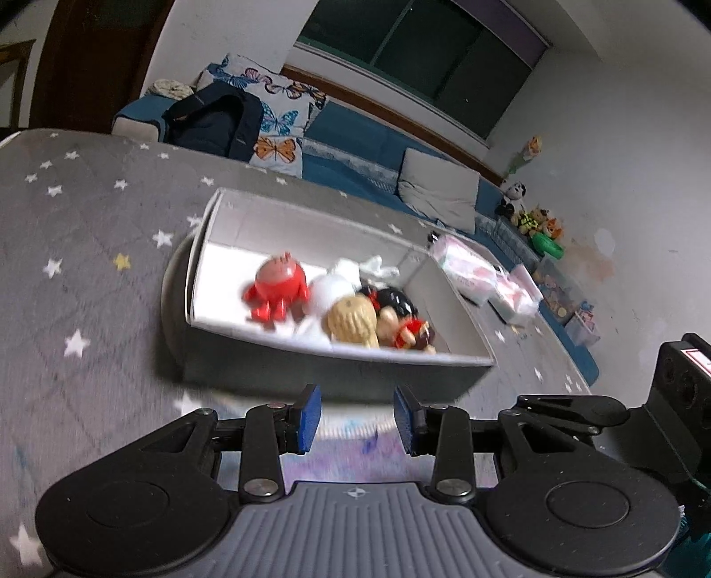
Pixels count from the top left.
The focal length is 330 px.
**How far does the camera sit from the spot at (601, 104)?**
It's roughly 163.7 cm from the lens.

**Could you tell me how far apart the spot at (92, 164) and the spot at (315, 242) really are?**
My estimate is 35.8 cm.

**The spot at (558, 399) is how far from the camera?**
It's 19.6 cm away.

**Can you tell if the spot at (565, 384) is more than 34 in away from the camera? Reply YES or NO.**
NO

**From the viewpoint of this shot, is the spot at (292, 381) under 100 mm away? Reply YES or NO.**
NO

